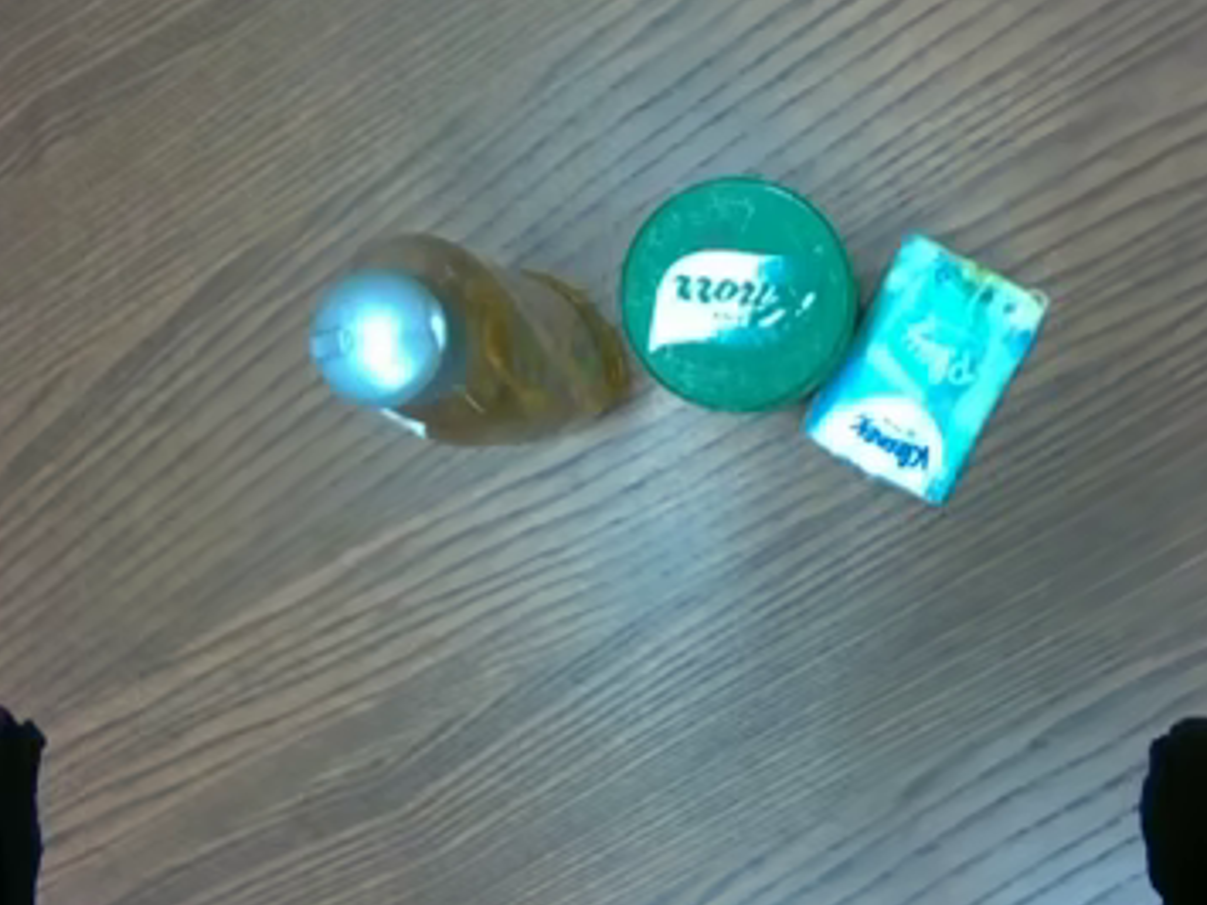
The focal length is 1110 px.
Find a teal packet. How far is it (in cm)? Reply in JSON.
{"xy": [906, 406], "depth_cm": 34.7}
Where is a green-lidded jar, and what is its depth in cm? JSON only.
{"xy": [739, 284], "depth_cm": 29.7}
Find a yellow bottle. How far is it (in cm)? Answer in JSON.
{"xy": [460, 341], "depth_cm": 24.0}
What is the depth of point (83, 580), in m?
0.432
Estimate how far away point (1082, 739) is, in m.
0.363
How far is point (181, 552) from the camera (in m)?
0.425
